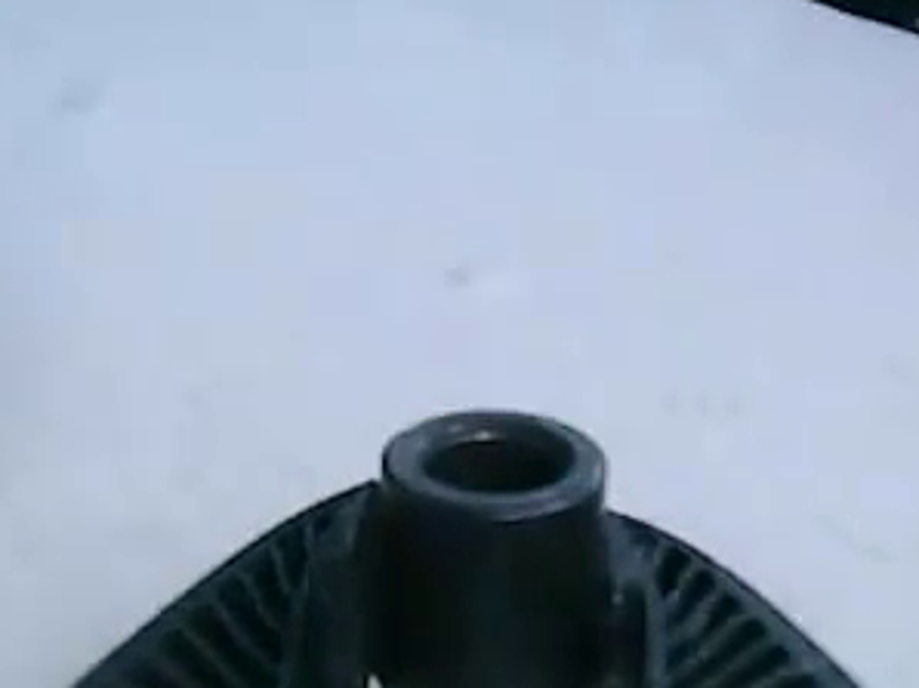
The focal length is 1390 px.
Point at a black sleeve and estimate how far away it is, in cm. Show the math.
Position in the image: (491, 643)
Edges: (368, 641), (612, 641)
Apparent size = 612 − 368 = 244 px
Real size ≈ 2.1 cm
Depth = focal length × real size ÷ apparent size = 1390 × 2.1 ÷ 244 = 12.0 cm
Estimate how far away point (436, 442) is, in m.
0.13
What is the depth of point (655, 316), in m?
0.36
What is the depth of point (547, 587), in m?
0.12
